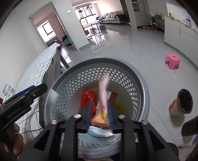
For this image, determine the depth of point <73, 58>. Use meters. 1.90 meters
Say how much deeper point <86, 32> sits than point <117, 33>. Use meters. 0.42 meters
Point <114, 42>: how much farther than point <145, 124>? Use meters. 1.77 meters
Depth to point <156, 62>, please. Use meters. 1.02 meters
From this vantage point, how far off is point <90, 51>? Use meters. 1.86 meters
